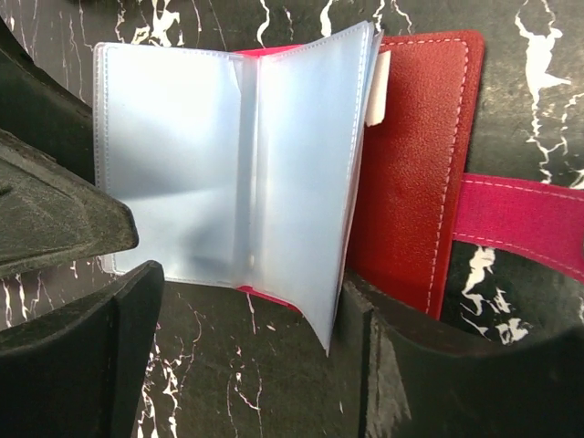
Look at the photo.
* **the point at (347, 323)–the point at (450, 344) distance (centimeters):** 5.6
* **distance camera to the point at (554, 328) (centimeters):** 12.1
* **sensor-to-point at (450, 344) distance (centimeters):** 7.0
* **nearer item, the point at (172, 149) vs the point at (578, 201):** point at (578, 201)
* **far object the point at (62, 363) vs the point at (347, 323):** point at (347, 323)
